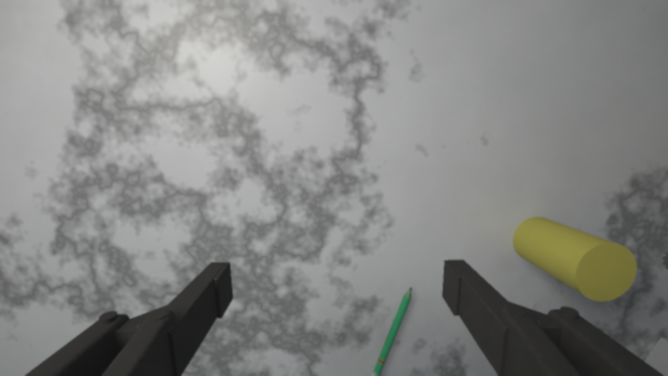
I want to know how far the cylinder at pixel (576, 258) is from the camera. Answer in cm. Use a full sentence. -> From the lens, the cylinder at pixel (576, 258) is about 21.1 centimetres away.
What's the distance between the cylinder at pixel (576, 258) and the pen at pixel (392, 333), in cm? Use a full sentence. -> Measured point to point, the cylinder at pixel (576, 258) and the pen at pixel (392, 333) are 15.7 centimetres apart.
What's the camera depth reading for the pen at pixel (392, 333), in cm? Use a full sentence. -> The estimated depth of the pen at pixel (392, 333) from the camera is 28.5 centimetres.
How far apart are the spot at (605, 142) and the spot at (40, 30) in real space, point to point, in cm? Use a full sentence. -> A string stretched from the spot at (605, 142) to the spot at (40, 30) would measure 47.3 centimetres.
does the spot at (67, 25) exceed 57 centimetres in distance from the camera
(Y/N) -> N.
please estimate depth for the spot at (65, 21)
Answer in cm. Use a full sentence. -> As far as I can tell, the spot at (65, 21) is 24.7 centimetres from the camera.
What's the z-distance of the spot at (8, 144) from the camera, in cm? Use a full sentence. -> From the lens, the spot at (8, 144) is about 26.0 centimetres away.
In this picture, how far from the camera is the spot at (605, 142), in cm? Use a full sentence. -> In this image, the depth of the spot at (605, 142) is roughly 26.9 centimetres.
